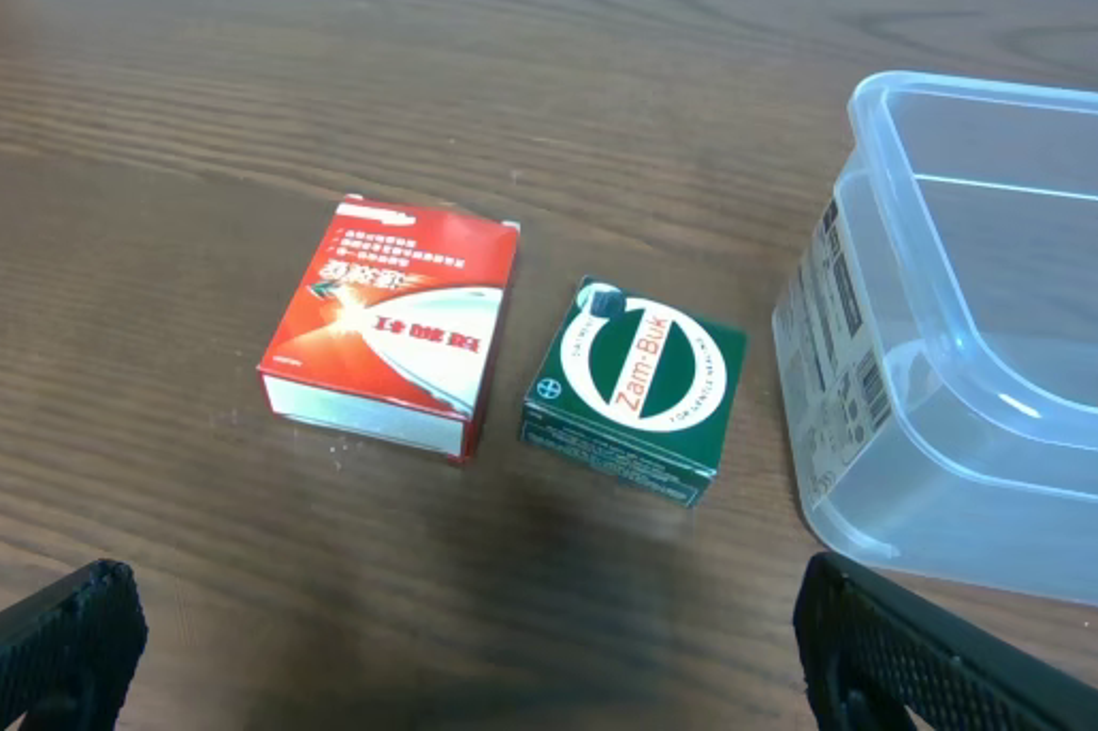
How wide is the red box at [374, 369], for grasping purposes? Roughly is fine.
~7 centimetres

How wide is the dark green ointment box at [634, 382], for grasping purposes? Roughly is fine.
~6 centimetres

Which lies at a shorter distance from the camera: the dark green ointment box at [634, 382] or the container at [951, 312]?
the container

